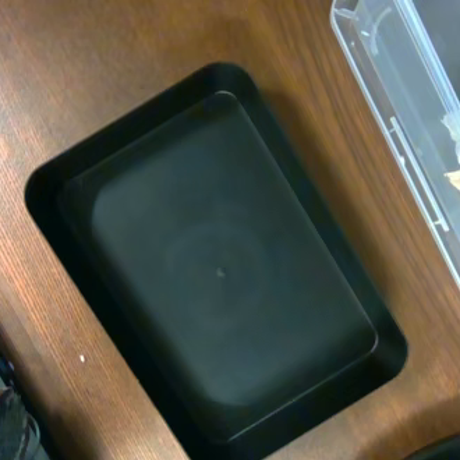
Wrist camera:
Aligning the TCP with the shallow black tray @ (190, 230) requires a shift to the left.
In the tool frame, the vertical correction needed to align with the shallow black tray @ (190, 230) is 7.3 cm down.
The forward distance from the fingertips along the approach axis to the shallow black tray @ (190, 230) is 26.5 cm.
